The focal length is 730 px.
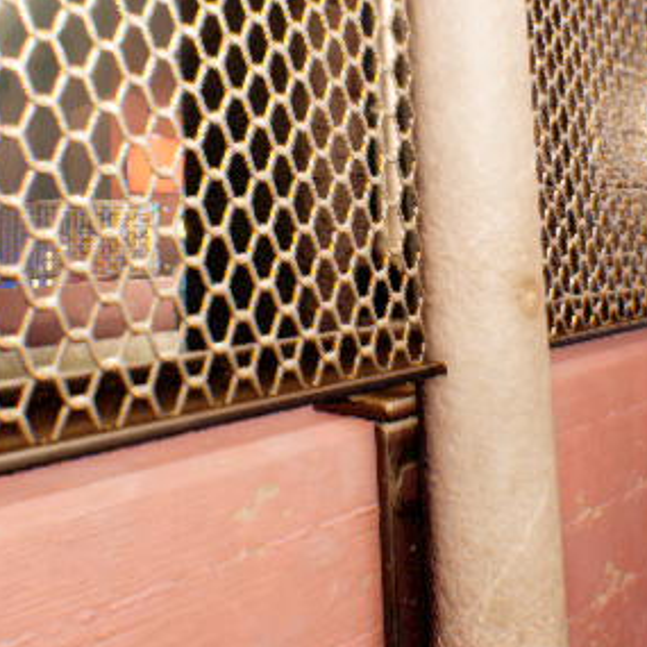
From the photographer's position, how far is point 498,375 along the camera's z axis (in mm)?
1020

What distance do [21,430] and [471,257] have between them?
0.56 meters

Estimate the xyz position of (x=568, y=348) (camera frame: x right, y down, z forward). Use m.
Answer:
(0.62, 0.06, 1.79)

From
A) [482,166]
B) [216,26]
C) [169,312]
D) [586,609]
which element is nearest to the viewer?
[482,166]

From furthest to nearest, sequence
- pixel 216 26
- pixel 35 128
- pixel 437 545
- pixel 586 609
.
1. pixel 35 128
2. pixel 216 26
3. pixel 586 609
4. pixel 437 545

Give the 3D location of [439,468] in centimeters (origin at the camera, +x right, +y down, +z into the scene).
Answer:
(17, 20, 107)

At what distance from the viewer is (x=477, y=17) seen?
38.3 inches

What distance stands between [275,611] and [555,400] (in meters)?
0.71

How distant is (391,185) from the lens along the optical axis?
124 centimetres

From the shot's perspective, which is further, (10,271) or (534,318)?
(534,318)

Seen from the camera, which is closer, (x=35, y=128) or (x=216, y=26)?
(x=216, y=26)

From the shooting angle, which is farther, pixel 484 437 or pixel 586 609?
pixel 586 609

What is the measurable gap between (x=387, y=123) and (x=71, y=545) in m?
0.75

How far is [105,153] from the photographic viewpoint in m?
20.6

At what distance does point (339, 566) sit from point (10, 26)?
20928 millimetres

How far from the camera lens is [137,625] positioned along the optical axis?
105 centimetres

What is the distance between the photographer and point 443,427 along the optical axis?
41.7 inches

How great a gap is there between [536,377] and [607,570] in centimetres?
85

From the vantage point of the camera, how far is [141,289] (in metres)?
12.4

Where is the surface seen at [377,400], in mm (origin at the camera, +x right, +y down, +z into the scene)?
(95, 114, 1193)

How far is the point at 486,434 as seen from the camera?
1029 millimetres

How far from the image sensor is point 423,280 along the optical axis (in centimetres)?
106

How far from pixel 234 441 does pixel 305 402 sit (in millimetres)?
284
